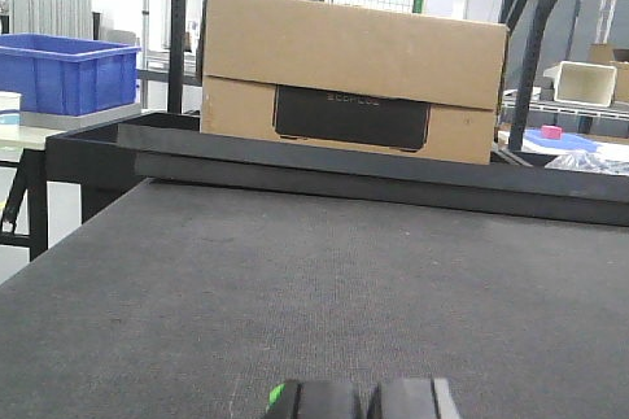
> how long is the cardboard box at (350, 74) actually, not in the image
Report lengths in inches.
17.5 inches.
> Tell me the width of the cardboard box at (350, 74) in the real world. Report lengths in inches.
About 8.2 inches.
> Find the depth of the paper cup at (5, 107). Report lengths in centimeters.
The depth is 131.5 centimeters.
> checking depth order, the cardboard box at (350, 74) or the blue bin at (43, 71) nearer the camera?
That would be the cardboard box.
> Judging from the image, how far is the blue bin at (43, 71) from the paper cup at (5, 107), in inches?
It comes to 4.5 inches.
